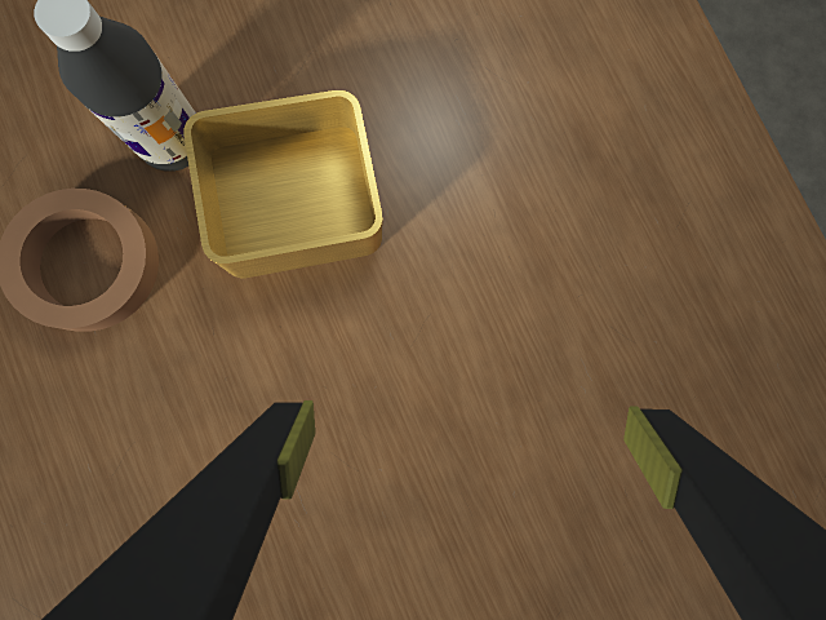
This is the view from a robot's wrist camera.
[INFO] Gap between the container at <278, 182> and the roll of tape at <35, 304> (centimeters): 5.1
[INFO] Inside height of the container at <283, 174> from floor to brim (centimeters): 4.9
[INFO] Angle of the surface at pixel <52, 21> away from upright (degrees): 90
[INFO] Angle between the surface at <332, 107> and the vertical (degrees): 0
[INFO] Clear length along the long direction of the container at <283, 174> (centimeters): 12.3
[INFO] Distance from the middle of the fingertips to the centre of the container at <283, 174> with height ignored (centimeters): 18.5
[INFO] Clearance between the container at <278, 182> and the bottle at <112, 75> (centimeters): 0.6
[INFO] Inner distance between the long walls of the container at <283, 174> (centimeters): 10.9
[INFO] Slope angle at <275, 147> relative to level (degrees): 0
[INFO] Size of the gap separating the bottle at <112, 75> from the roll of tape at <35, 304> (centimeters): 4.0
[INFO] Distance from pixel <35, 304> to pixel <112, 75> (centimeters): 18.7
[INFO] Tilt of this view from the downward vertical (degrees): 9
